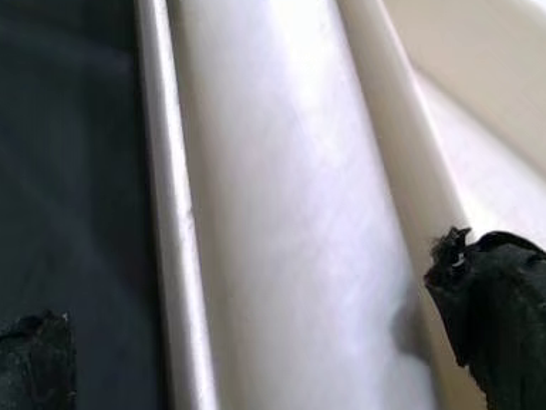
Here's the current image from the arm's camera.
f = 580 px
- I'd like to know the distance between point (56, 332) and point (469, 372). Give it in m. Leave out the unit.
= 0.068
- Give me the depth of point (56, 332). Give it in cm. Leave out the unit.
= 9.1
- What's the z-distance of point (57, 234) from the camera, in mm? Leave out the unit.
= 141
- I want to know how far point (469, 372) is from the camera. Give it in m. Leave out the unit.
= 0.096
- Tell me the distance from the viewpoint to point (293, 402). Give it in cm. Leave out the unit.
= 9.4
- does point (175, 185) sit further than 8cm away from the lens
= yes
